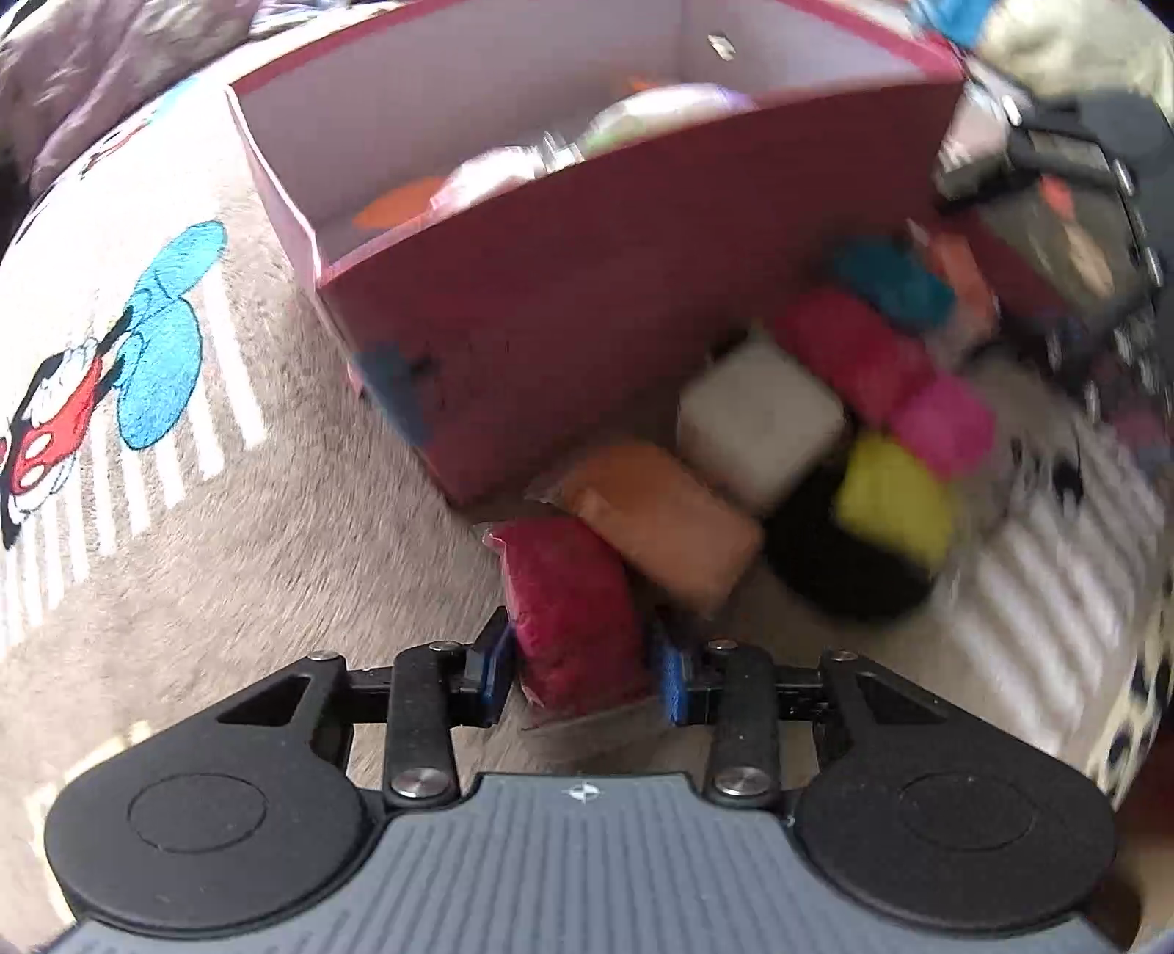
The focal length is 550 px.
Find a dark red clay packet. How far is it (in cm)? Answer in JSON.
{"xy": [580, 609], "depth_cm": 13.0}
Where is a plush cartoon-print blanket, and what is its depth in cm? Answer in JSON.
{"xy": [182, 514], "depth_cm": 18.4}
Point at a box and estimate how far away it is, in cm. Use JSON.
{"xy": [624, 294], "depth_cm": 14.2}
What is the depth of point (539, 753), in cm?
14.5
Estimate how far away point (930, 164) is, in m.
0.186
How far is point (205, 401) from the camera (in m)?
0.208
